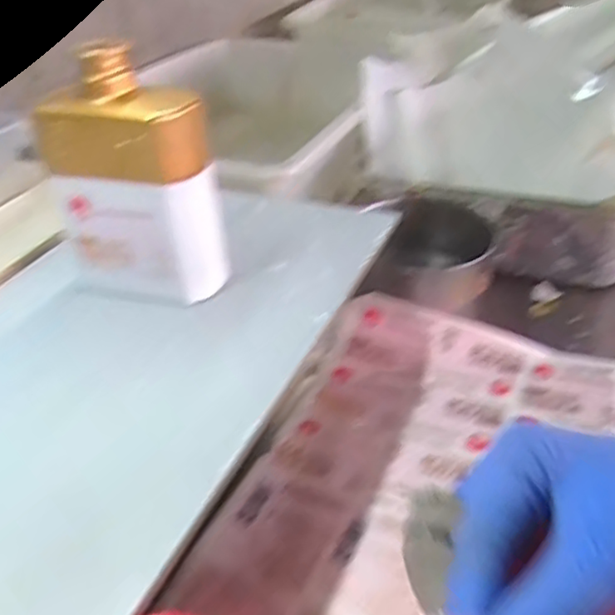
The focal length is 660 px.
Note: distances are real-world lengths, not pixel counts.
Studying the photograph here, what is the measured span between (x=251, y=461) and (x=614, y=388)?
292mm

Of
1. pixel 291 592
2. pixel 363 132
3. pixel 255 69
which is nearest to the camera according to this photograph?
pixel 291 592

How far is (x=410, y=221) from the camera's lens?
64.6 cm

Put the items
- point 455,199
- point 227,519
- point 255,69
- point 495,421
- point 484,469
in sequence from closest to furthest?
point 484,469 < point 227,519 < point 495,421 < point 455,199 < point 255,69

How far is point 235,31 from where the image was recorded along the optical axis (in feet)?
3.617

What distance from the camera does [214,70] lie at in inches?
43.55

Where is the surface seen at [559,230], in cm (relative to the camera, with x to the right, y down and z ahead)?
(23.3, -7.1, 61.0)

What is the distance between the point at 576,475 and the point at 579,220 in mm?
436

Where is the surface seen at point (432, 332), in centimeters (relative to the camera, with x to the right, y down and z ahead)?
(11.0, 2.2, 58.1)

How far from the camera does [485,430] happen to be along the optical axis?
50.5cm

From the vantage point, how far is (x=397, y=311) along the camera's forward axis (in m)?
0.577

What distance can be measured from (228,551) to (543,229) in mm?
402

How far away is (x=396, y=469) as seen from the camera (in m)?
0.481

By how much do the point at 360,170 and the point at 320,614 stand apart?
1.458ft

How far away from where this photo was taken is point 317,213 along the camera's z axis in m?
0.560

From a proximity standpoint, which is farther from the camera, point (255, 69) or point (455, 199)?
point (255, 69)

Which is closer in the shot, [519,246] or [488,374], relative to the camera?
[488,374]

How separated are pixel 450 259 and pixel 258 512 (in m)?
0.318

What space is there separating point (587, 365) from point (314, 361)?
0.229 metres

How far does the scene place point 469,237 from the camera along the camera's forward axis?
2.064 ft

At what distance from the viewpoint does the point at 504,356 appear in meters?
0.572

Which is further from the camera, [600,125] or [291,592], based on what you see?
[600,125]

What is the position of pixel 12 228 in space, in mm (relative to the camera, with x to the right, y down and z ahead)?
(-232, -62, 521)
